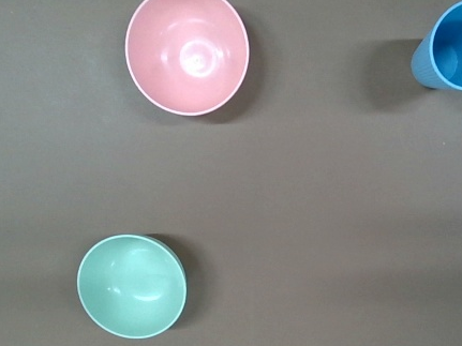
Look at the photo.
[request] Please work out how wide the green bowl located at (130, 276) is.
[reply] 133 millimeters
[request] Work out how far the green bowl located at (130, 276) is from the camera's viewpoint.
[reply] 554 millimeters
